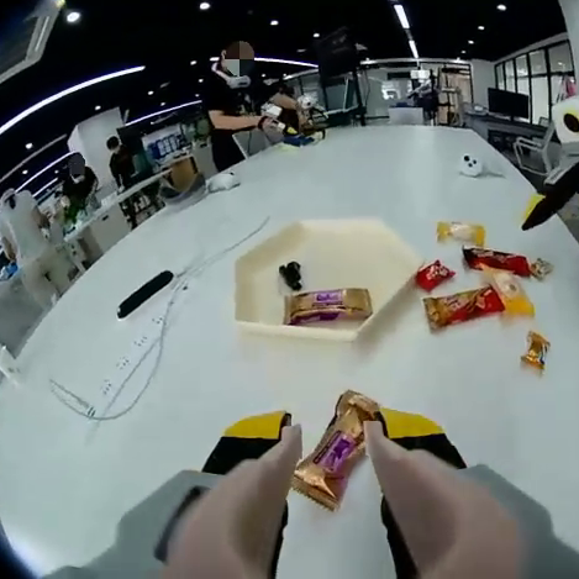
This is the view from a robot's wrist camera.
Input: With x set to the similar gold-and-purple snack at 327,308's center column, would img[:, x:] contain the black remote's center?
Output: no
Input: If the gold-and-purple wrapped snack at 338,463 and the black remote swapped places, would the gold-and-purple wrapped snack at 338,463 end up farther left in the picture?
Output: yes
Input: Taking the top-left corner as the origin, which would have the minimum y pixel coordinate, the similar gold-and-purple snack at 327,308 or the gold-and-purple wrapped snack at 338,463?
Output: the similar gold-and-purple snack
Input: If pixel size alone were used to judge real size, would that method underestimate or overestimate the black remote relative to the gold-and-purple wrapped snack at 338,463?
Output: underestimate
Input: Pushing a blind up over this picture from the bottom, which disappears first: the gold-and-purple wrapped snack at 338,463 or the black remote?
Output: the gold-and-purple wrapped snack
